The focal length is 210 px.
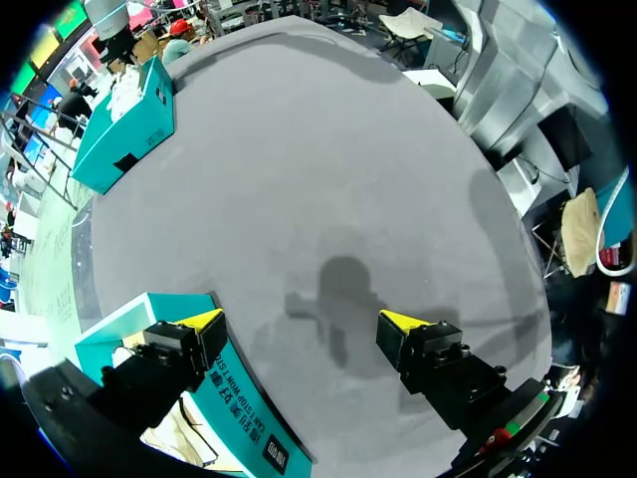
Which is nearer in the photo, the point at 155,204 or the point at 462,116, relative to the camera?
the point at 155,204

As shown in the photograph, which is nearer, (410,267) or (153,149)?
(410,267)

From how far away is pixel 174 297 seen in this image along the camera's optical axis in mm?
207

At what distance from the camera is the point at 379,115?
362mm

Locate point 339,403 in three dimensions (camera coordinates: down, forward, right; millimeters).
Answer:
(250, 245, 42)

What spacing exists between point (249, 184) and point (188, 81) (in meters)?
0.533

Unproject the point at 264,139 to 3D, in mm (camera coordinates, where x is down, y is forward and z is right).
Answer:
(-185, 359, -90)

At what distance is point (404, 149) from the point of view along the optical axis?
339 mm

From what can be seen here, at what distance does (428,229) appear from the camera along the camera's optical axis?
30.2 centimetres

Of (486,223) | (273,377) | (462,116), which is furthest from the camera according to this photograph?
(462,116)

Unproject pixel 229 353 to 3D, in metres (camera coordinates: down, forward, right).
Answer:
(0.163, 0.252, -0.118)

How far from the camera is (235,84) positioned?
0.418 metres

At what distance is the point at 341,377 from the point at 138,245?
1.457ft

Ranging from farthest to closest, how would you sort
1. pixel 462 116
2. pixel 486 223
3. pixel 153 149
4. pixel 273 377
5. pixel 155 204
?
pixel 462 116 → pixel 153 149 → pixel 155 204 → pixel 486 223 → pixel 273 377

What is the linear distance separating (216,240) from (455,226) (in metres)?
0.399

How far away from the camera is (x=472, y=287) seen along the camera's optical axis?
0.273m

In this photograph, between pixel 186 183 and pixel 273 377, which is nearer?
pixel 273 377

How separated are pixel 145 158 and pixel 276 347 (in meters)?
0.521

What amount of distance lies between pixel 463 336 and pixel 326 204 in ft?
1.047

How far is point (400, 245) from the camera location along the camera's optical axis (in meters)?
0.298

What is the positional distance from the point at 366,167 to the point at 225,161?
0.838 ft

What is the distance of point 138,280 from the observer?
30.5 centimetres

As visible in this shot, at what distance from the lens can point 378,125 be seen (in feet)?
1.163
